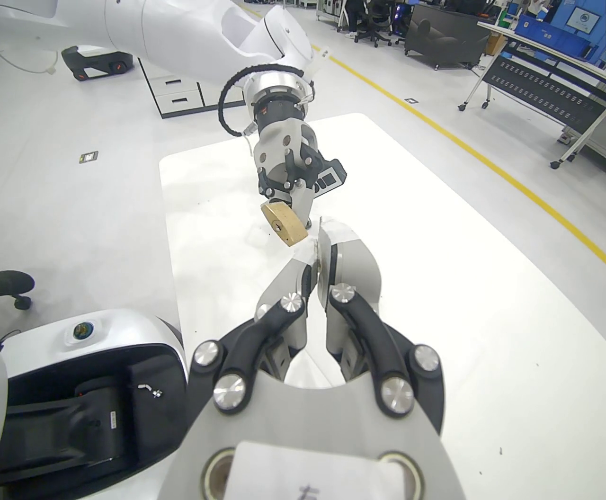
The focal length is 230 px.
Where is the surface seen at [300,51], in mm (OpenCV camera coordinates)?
(-8, -233, 273)

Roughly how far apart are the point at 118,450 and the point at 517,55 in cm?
362.4

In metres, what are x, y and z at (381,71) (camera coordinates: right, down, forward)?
(1.114, -2.490, 3.282)

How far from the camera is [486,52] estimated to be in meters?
4.29

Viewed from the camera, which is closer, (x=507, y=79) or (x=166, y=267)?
(x=166, y=267)

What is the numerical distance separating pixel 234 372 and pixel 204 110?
299.1 centimetres

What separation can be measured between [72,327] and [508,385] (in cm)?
98.4

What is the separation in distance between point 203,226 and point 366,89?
10.491 ft

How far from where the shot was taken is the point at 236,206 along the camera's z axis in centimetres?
47.3

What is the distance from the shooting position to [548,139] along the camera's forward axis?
2.27m

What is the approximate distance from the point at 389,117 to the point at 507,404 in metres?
2.68

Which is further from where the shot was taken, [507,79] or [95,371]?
[507,79]

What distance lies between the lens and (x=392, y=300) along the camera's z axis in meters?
0.36

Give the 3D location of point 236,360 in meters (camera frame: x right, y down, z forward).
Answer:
(-0.021, 0.037, 0.066)

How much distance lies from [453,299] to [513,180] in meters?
2.13

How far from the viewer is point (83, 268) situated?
4.153ft

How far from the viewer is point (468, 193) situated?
1.66 metres

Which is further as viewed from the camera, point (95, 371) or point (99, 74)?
point (99, 74)

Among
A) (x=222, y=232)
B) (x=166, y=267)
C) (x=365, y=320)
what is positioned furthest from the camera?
(x=166, y=267)

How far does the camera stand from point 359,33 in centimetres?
422.3

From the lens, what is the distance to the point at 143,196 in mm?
1625

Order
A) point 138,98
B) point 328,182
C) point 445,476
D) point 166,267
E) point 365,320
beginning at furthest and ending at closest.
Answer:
point 138,98
point 166,267
point 328,182
point 365,320
point 445,476

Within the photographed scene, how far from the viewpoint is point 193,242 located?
0.42 m
